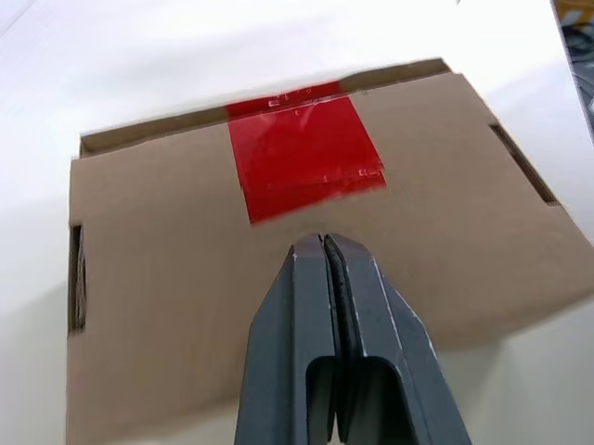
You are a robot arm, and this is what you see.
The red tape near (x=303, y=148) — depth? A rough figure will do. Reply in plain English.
It's 122 mm away.
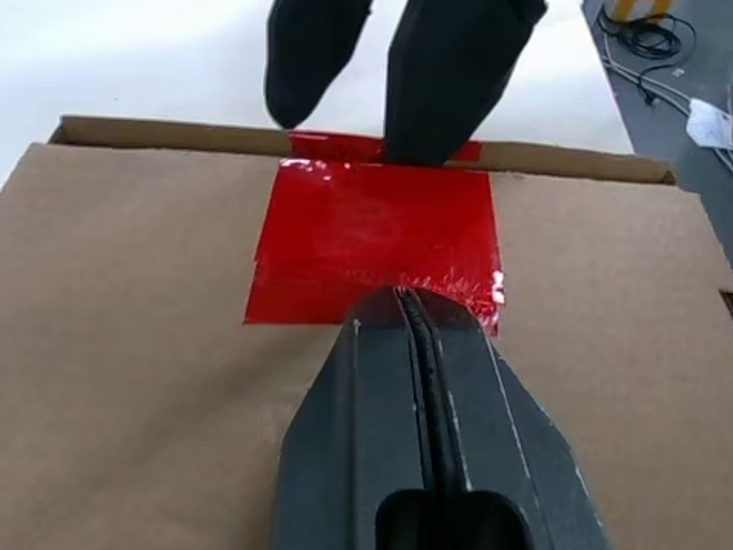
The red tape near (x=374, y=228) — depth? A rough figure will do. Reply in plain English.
It's 116 mm away.
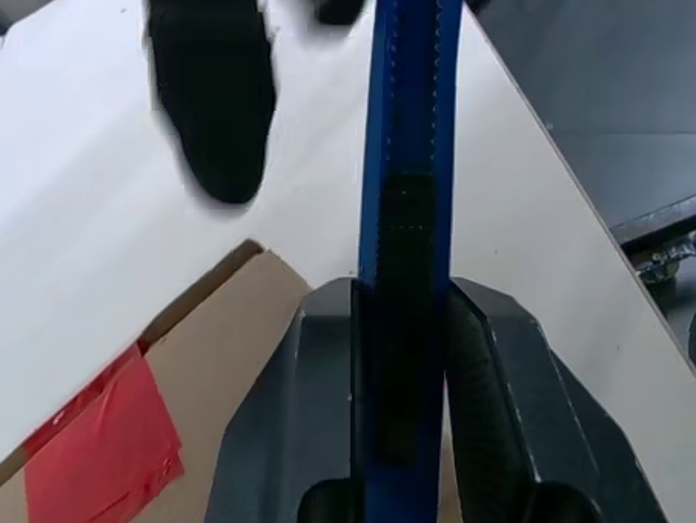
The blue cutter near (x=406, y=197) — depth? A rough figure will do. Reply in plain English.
It's 95 mm away.
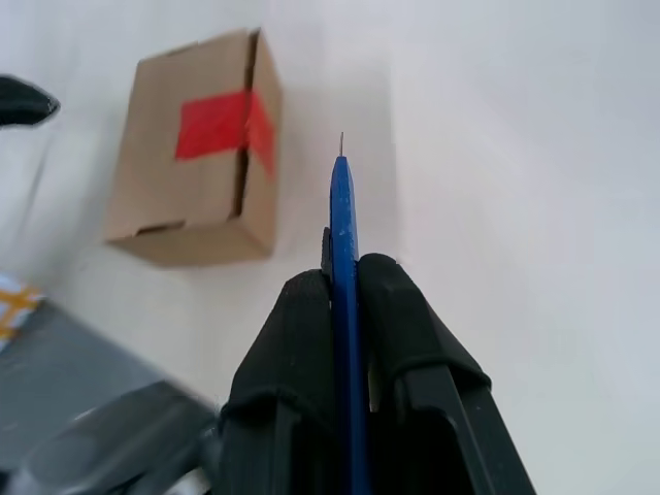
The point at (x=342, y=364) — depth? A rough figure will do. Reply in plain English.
It's 66 mm away.
